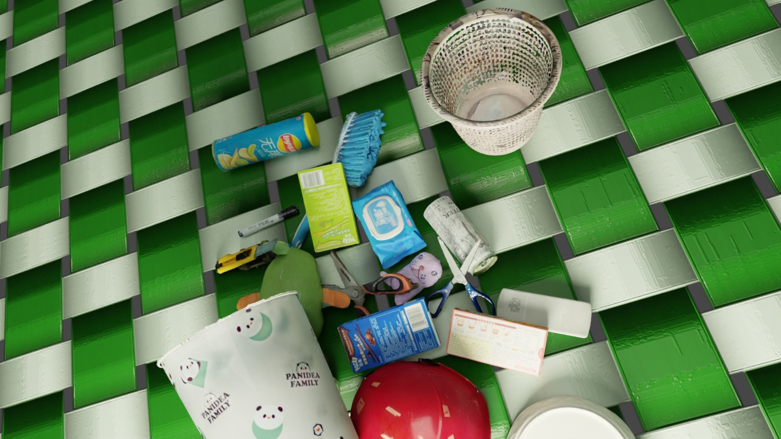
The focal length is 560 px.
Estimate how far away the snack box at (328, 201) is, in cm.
105.1
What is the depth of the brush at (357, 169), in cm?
109.4
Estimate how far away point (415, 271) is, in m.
0.975
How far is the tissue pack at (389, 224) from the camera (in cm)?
103.2
